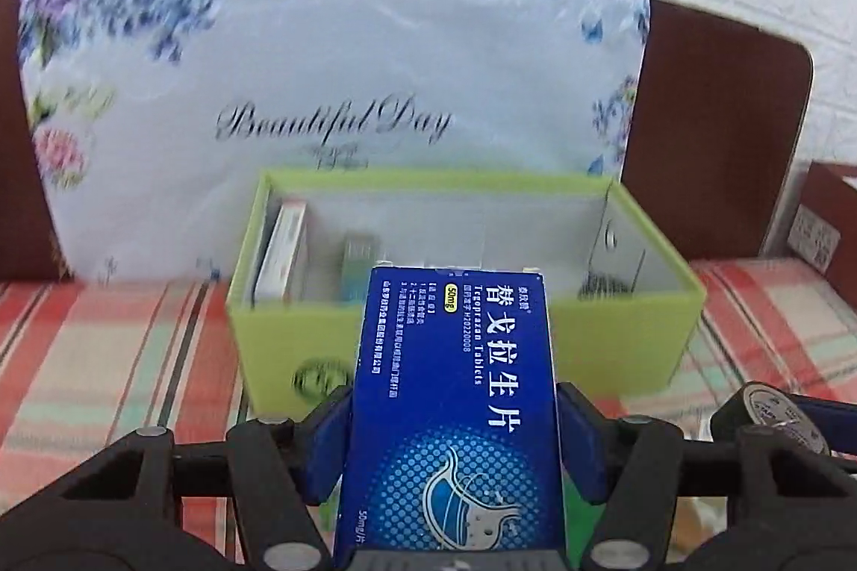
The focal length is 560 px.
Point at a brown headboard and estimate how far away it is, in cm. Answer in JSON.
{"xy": [717, 128], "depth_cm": 45.5}
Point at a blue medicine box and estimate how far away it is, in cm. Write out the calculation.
Position in the image: (454, 413)
Edges: (351, 416), (556, 405)
Apparent size = √((556 - 351)² + (416 - 405)²) = 205 px
Actual size ≈ 5.2 cm
Distance from the camera = focal length × actual size / apparent size = 560 × 5.2 / 205 = 14.2 cm
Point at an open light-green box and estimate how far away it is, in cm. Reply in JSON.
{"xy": [625, 338], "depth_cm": 32.0}
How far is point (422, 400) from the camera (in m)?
0.136
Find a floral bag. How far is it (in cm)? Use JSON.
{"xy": [328, 105], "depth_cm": 37.7}
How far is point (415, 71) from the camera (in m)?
0.378
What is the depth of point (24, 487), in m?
0.230
